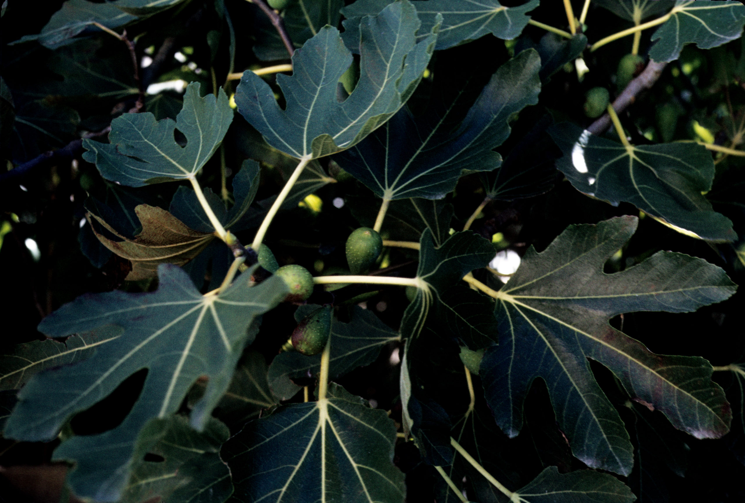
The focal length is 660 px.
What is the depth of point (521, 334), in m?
0.527
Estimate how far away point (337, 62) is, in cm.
48.8
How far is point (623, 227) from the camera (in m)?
0.501
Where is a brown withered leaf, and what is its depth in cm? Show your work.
Location: (154, 241)
Opposite edges: (99, 240), (211, 240)
Size in the image = 211 − 99 = 112 px
True size ≈ 8.4 cm
Depth = focal length × true size / size in the image = 660 × 8.4 / 112 = 49.5 cm
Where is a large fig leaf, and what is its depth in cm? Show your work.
Location: (581, 332)
Opposite edges: (498, 294), (728, 404)
Size in the image = √((728 − 498)² + (404 − 294)²) = 255 px
True size ≈ 19.6 cm
Depth = focal length × true size / size in the image = 660 × 19.6 / 255 = 50.7 cm
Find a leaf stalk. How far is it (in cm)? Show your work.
Location: (368, 280)
Opposite edges: (313, 279), (422, 281)
Size in the image = √((422 − 313)² + (281 − 279)²) = 109 px
True size ≈ 7.8 cm
Depth = focal length × true size / size in the image = 660 × 7.8 / 109 = 47.2 cm
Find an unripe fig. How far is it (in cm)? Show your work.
Location: (313, 331)
Opposite edges: (300, 352), (329, 305)
Size in the image = √((329 − 300)² + (352 − 305)²) = 55 px
True size ≈ 4.0 cm
Depth = focal length × true size / size in the image = 660 × 4.0 / 55 = 48.0 cm
